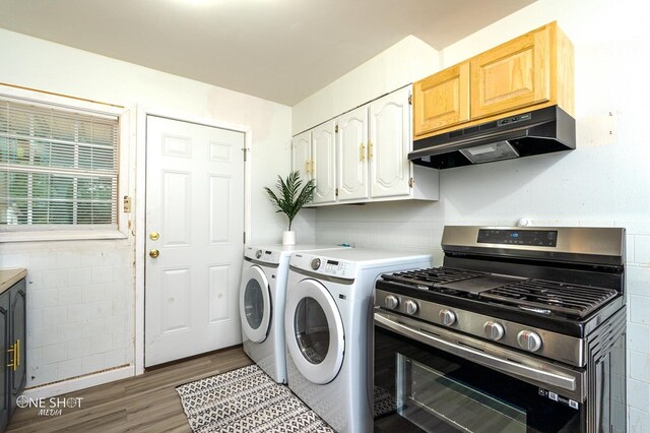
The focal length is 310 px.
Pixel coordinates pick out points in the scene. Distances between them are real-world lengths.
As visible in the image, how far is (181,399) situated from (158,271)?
0.99 metres

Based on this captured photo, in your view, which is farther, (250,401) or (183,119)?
(183,119)

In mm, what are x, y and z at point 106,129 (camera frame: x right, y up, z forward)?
(-1677, 666, 2354)

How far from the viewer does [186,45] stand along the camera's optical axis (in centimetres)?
217

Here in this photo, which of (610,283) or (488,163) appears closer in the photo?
(610,283)

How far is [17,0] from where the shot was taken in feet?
5.68

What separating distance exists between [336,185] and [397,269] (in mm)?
1042

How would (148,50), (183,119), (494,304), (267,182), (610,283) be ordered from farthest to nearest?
(267,182) → (183,119) → (148,50) → (610,283) → (494,304)

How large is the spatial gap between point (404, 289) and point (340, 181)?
137cm

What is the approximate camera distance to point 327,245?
2971mm

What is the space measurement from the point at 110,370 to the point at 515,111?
3.14m

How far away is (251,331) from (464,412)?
5.81ft

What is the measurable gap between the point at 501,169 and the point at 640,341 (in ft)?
3.34

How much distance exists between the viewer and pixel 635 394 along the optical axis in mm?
1361

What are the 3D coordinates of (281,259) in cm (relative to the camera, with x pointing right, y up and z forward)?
(-31, -31, 220)

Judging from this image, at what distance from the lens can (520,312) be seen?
999 mm

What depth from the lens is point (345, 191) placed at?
2.53m

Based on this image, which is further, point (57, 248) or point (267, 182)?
point (267, 182)

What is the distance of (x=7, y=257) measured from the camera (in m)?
1.99

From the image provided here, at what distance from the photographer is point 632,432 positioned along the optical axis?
136 centimetres

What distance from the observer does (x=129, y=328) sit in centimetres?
240

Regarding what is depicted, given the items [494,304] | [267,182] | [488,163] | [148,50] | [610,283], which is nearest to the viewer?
[494,304]

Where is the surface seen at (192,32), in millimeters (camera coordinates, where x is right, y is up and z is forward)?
(-873, 1213, 2021)
